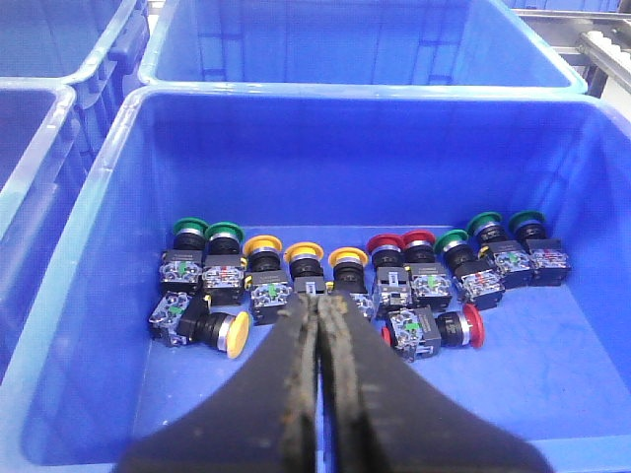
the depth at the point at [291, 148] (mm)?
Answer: It's about 453 mm away.
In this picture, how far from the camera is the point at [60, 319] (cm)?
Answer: Around 24 cm.
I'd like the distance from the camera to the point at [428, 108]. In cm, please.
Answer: Roughly 44 cm from the viewpoint.
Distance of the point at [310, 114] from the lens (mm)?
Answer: The camera is 431 mm from the point at [310, 114].
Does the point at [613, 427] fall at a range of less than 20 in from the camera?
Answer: yes
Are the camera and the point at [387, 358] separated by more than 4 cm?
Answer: yes
